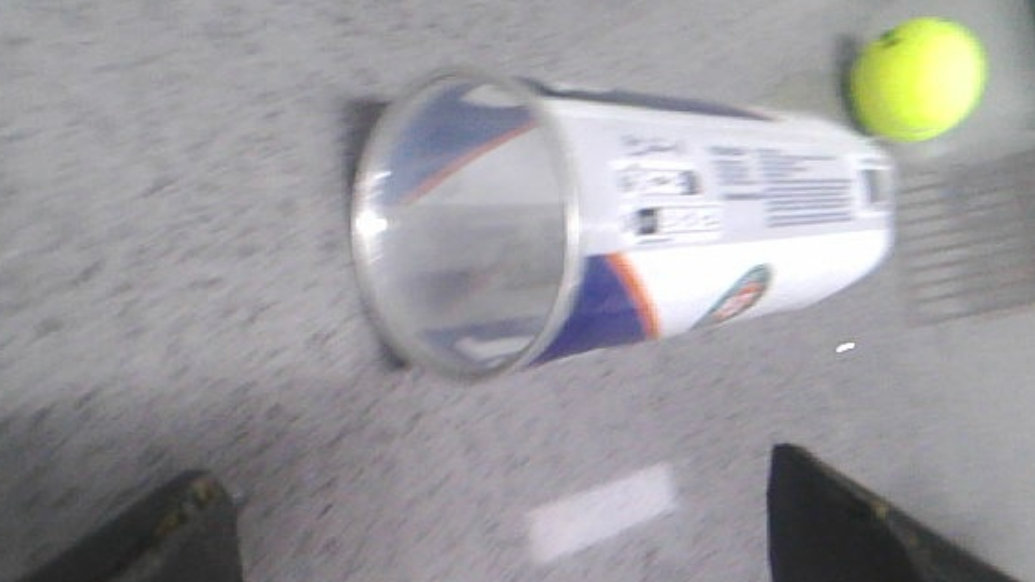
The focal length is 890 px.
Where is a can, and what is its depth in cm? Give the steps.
Pixel: (669, 197)
Edges: (604, 346), (640, 95)
Size in pixels = sqrt((640 - 604)^2 + (346 - 95)^2) = 254 px
Physical size ≈ 6.5 cm
Distance = focal length * physical size / size in pixels = 890 * 6.5 / 254 = 22.8 cm
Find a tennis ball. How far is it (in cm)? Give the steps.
Pixel: (920, 77)
Edges: (918, 19), (918, 139)
Size in pixels = 139 - 19 = 120 px
Physical size ≈ 6.4 cm
Distance = focal length * physical size / size in pixels = 890 * 6.4 / 120 = 47.5 cm
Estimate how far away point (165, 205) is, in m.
0.20
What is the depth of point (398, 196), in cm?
23.6
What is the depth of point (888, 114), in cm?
49.8
